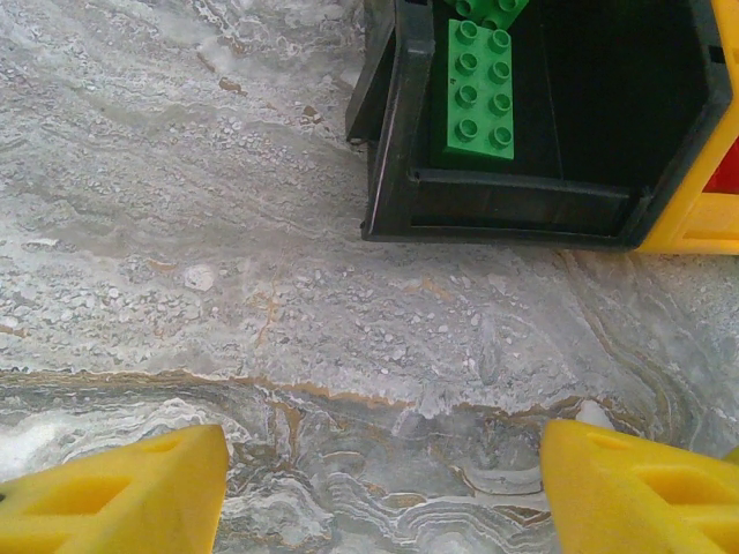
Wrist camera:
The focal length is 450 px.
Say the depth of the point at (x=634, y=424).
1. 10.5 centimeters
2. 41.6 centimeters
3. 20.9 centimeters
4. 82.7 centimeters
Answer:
3
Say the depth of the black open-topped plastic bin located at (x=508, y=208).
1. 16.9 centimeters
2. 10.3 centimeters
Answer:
1
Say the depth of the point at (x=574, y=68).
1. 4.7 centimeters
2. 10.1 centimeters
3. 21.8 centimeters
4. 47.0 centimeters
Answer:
3
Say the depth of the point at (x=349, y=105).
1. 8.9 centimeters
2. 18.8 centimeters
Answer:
2
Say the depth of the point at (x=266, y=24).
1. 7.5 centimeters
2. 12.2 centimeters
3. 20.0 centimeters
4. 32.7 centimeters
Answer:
3
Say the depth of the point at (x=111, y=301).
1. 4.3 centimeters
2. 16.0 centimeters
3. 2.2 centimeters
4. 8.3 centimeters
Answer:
2
